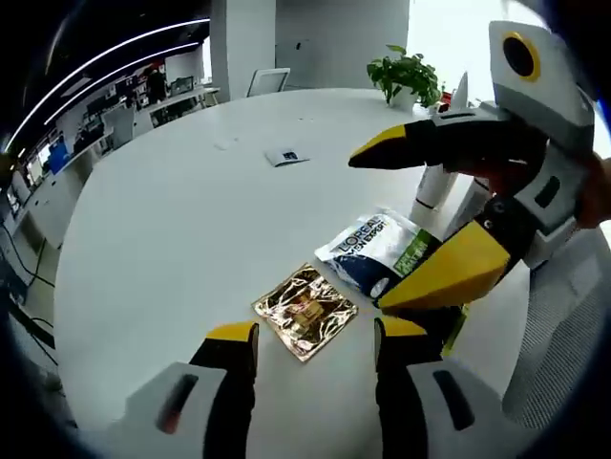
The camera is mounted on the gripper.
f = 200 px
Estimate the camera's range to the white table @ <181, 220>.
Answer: About 8.7 inches.
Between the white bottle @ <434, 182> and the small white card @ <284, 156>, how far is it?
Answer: About 9.5 inches.
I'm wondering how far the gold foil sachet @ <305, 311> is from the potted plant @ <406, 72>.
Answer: About 38.7 inches.
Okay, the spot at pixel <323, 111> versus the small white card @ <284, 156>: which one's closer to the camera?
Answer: The small white card @ <284, 156>.
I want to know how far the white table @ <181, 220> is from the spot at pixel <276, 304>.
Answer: About 6.6 inches.
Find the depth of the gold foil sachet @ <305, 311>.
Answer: About 6.0 inches.
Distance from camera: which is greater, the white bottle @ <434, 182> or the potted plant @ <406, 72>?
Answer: The potted plant.
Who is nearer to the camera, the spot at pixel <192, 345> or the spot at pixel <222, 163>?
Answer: The spot at pixel <192, 345>.
